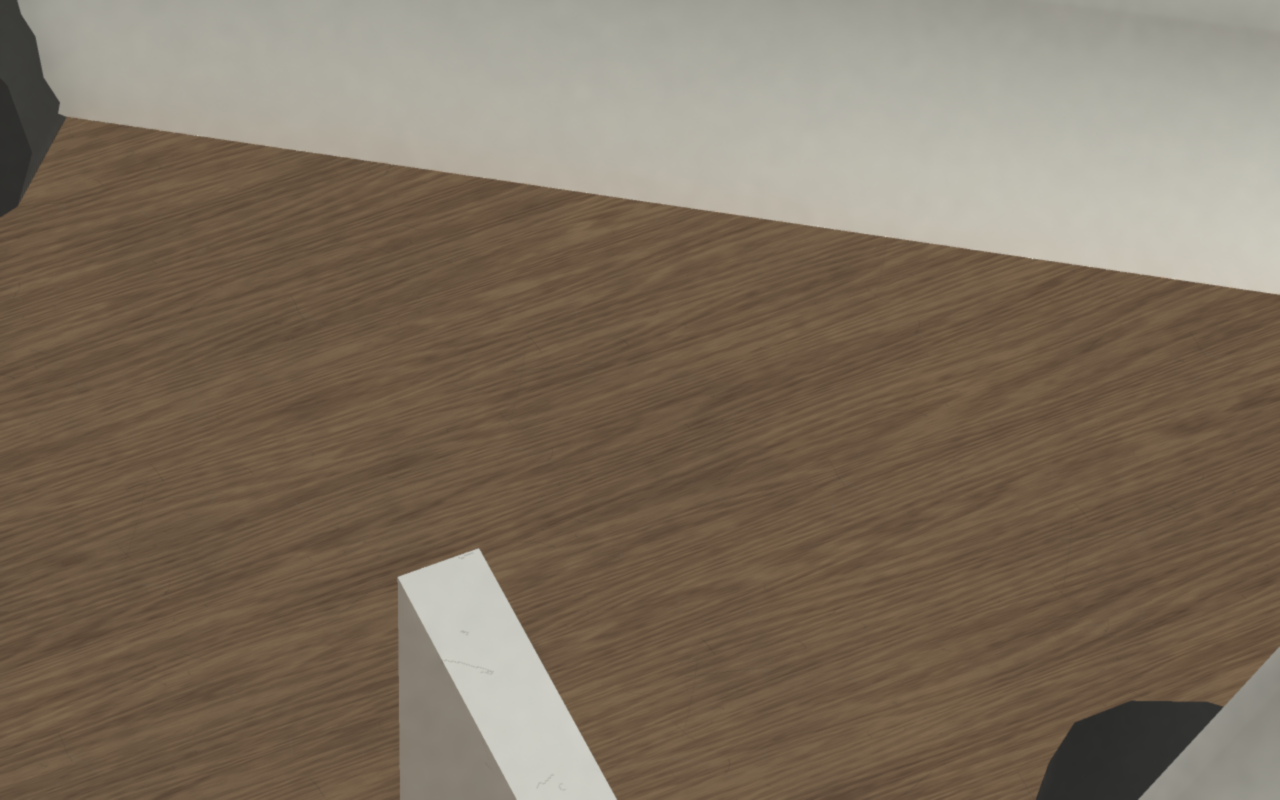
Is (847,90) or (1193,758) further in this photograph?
(1193,758)

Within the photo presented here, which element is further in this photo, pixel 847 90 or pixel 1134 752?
pixel 1134 752

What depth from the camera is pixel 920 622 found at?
7.627ft

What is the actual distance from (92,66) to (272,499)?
127.4 cm

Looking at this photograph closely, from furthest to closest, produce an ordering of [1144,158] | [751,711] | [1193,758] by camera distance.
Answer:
[751,711]
[1193,758]
[1144,158]

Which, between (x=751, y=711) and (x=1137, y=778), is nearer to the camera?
(x=1137, y=778)

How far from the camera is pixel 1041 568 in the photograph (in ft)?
7.692

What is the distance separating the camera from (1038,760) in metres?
2.282

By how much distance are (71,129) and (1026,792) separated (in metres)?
0.561

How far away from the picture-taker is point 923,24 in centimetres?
101.4

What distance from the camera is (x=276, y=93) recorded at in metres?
1.072

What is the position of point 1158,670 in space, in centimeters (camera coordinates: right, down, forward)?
(22.4, 11.7, 231.2)

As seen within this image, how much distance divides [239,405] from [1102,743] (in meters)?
1.175

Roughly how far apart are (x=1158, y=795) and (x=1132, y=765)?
46 mm

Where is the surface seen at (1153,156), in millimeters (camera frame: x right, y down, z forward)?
(96, -45, 998)

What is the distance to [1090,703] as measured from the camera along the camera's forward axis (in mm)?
2301

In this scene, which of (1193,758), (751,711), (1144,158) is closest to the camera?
(1144,158)

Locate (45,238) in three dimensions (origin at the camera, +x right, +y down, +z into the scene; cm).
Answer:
(-27.2, -7.4, 244.4)

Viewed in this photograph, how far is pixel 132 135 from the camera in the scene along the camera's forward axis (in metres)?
2.484

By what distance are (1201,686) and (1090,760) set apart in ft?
3.502

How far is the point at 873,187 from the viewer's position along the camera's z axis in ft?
3.368

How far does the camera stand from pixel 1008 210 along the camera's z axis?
40.04 inches
